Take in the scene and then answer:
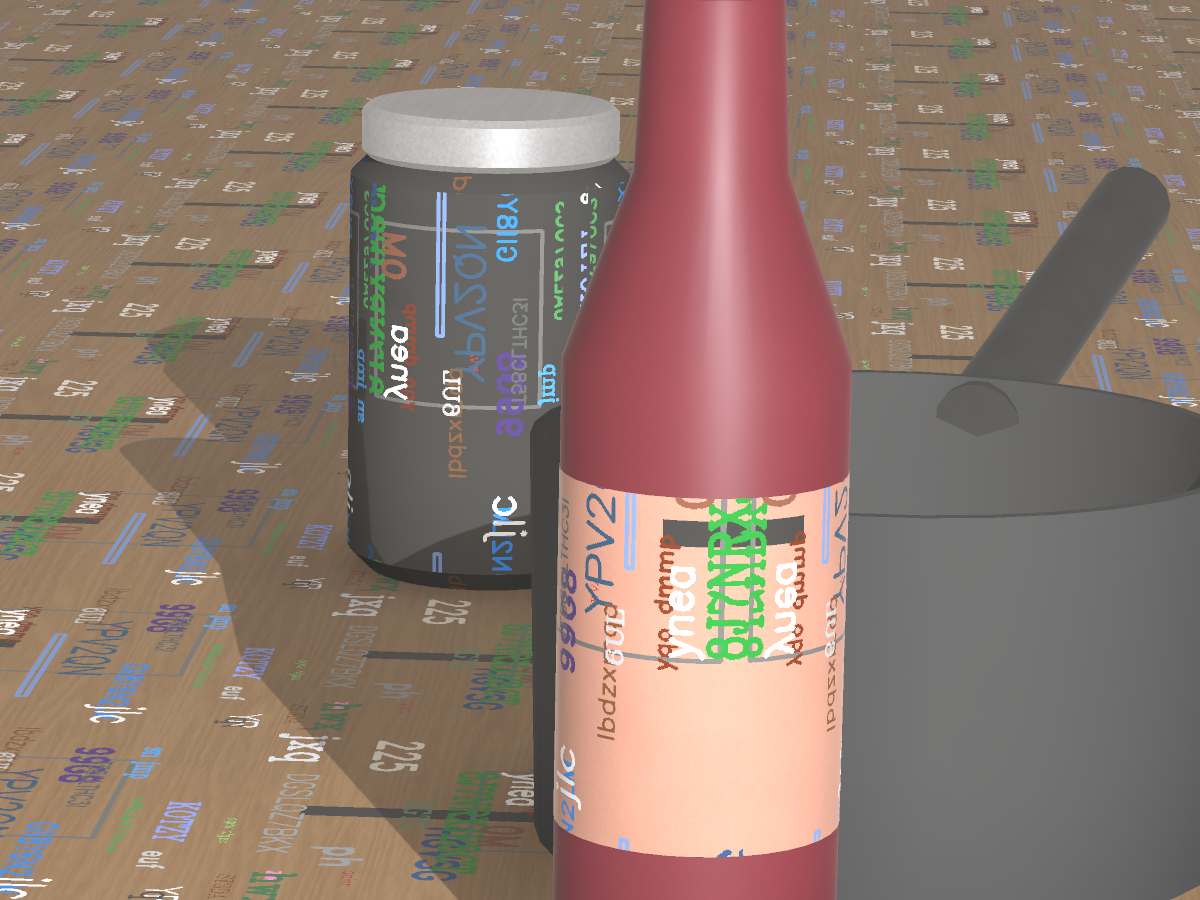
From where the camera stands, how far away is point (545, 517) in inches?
44.18

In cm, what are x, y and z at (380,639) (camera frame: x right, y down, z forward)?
(-6.0, 5.2, 133.5)

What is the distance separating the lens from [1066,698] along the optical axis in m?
1.08

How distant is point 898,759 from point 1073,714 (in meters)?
0.04

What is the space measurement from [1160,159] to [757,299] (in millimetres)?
1292

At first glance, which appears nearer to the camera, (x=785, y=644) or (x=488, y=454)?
(x=785, y=644)

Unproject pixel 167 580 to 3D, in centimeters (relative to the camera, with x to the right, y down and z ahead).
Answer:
(-12.4, 3.7, 139.8)

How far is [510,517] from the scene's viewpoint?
1.38 meters

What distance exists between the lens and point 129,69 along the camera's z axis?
2493 millimetres

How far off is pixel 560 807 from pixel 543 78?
1496mm

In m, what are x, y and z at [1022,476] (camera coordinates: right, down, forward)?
(0.106, 0.007, 1.218)

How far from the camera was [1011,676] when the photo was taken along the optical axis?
107.1 centimetres

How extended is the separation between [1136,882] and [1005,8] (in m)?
1.77

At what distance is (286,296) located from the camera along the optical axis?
185.5 cm

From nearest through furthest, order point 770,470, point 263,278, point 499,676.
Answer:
point 770,470 < point 499,676 < point 263,278

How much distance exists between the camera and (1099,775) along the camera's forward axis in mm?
1086

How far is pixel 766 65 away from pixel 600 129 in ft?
1.31

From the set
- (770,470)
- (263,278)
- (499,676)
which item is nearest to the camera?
(770,470)

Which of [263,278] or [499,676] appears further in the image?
[263,278]

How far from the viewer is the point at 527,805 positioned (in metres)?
1.18

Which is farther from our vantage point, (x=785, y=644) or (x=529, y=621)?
(x=529, y=621)

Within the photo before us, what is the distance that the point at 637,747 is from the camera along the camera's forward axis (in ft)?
3.27

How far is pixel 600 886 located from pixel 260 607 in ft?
1.24
